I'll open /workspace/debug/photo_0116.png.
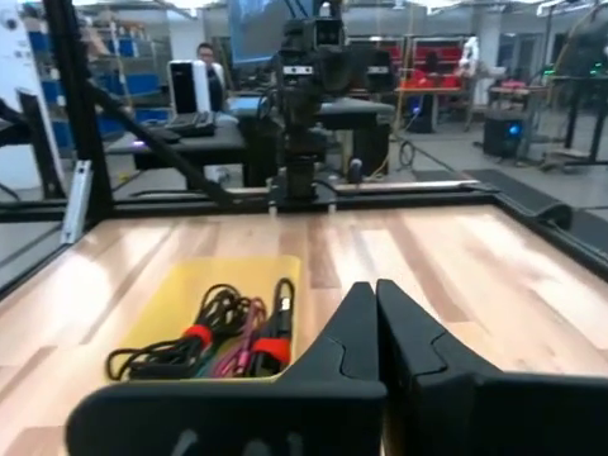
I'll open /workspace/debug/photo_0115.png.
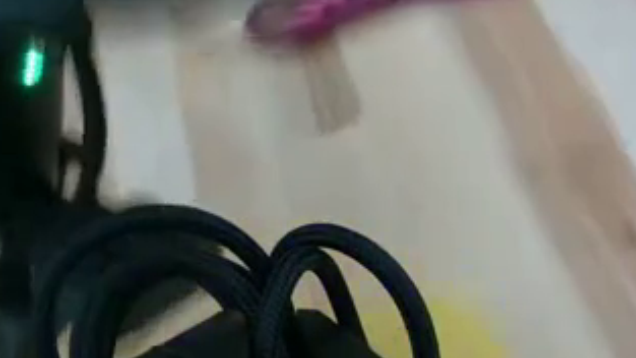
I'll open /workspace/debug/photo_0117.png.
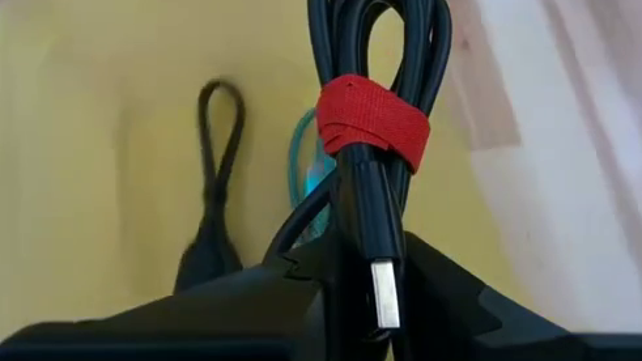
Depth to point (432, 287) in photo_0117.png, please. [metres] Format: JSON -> {"estimate_m": 0.074}
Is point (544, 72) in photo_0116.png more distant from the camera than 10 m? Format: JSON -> {"estimate": false}
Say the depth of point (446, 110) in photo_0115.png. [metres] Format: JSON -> {"estimate_m": 0.303}
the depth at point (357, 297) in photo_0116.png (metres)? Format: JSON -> {"estimate_m": 0.095}
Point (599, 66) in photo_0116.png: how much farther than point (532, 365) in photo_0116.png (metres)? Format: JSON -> {"estimate_m": 3.940}
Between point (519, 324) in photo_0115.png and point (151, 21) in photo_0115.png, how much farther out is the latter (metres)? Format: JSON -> {"estimate_m": 0.121}
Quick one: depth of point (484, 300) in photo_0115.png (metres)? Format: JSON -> {"estimate_m": 0.260}
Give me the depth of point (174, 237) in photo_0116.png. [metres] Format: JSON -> {"estimate_m": 0.699}
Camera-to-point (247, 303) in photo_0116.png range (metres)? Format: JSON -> {"estimate_m": 0.411}
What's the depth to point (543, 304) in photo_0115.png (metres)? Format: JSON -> {"estimate_m": 0.255}
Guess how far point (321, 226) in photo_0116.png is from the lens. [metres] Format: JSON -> {"estimate_m": 0.710}
